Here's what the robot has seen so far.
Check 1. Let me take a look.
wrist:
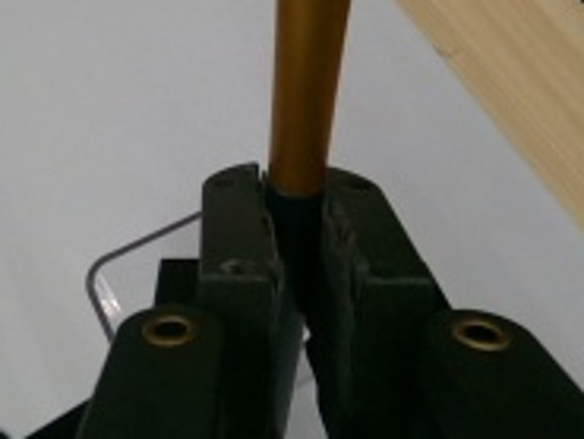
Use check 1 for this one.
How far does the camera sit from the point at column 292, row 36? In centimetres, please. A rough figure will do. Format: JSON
{"estimate_cm": 8}
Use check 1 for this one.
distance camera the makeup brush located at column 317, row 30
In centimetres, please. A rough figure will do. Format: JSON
{"estimate_cm": 8}
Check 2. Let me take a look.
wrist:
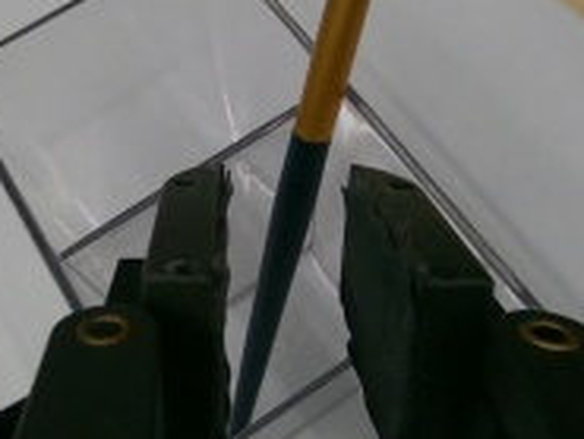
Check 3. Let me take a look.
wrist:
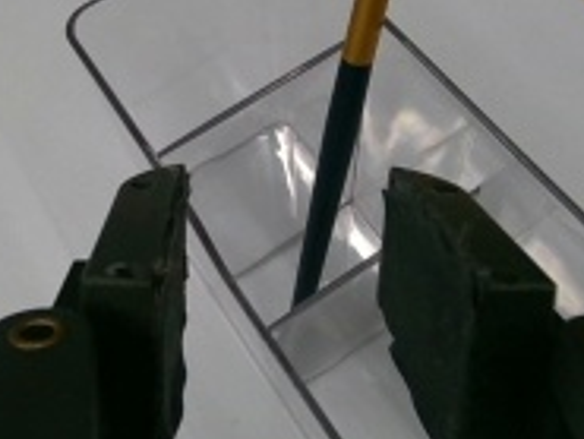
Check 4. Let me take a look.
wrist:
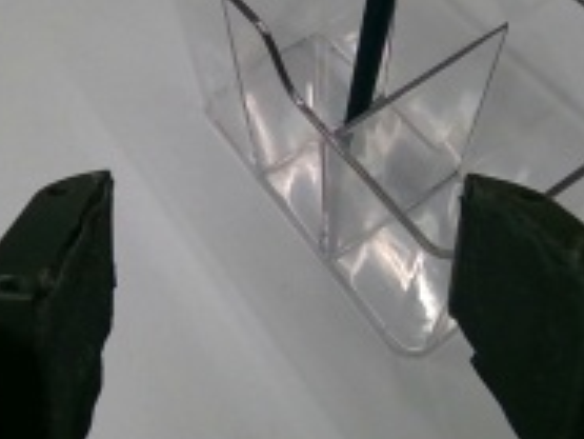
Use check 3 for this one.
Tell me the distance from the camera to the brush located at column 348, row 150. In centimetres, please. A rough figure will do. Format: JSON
{"estimate_cm": 17}
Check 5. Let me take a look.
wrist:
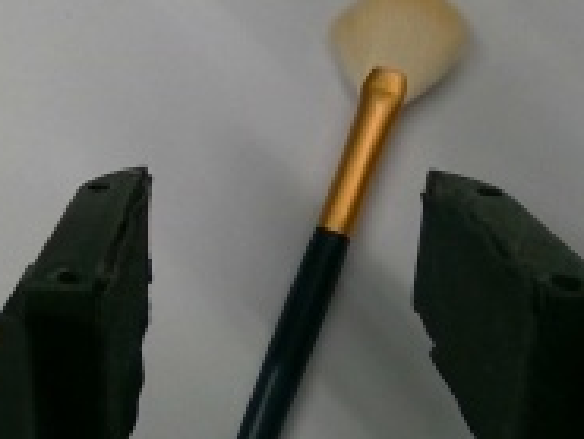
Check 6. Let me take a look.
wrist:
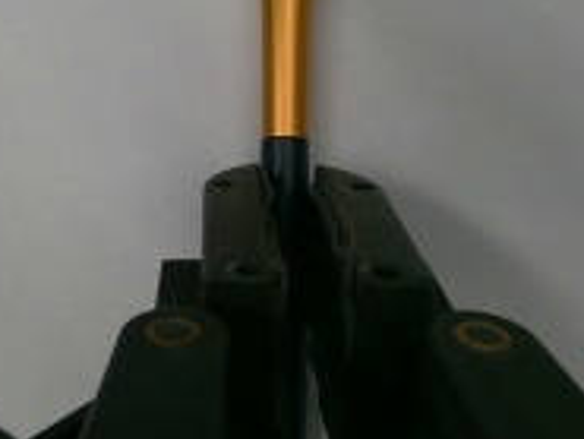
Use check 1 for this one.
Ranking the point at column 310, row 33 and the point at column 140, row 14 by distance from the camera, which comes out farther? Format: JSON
{"estimate": "point at column 140, row 14"}
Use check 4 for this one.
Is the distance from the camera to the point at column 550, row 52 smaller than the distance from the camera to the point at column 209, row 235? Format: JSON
{"estimate": true}
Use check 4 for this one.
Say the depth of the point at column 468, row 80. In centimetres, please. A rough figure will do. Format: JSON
{"estimate_cm": 19}
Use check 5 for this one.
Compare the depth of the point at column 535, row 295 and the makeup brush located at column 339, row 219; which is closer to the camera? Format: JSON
{"estimate": "point at column 535, row 295"}
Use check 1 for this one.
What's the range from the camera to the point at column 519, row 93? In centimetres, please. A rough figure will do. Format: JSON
{"estimate_cm": 36}
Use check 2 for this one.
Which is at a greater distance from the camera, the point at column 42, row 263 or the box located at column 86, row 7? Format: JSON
{"estimate": "box located at column 86, row 7"}
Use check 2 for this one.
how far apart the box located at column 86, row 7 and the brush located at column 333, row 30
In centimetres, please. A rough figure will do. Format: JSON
{"estimate_cm": 19}
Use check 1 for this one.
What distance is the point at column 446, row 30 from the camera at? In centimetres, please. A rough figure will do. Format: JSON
{"estimate_cm": 36}
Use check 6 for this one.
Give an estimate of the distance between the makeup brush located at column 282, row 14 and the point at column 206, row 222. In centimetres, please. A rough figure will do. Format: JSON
{"estimate_cm": 3}
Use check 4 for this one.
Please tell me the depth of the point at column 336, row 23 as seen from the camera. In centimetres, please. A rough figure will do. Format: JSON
{"estimate_cm": 23}
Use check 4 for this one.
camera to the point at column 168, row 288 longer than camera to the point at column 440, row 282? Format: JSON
{"estimate": true}
